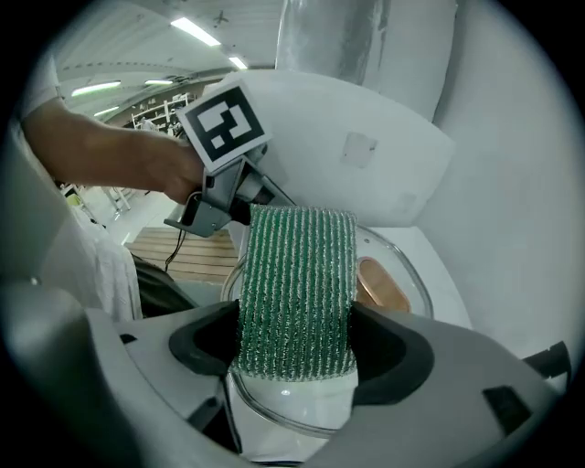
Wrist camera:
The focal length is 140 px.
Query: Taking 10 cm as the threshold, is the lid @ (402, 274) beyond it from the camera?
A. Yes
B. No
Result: A
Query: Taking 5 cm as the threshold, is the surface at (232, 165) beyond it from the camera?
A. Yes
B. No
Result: A
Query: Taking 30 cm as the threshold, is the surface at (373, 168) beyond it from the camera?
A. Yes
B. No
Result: B
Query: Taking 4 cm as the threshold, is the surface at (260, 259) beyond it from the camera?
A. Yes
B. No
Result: A
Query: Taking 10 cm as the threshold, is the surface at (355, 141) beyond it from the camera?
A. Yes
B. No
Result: A
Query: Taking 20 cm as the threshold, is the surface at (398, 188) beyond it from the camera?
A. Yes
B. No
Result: A
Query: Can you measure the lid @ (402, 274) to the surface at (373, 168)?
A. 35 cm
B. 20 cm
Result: B
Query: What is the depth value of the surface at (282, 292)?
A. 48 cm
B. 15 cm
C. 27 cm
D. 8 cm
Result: D
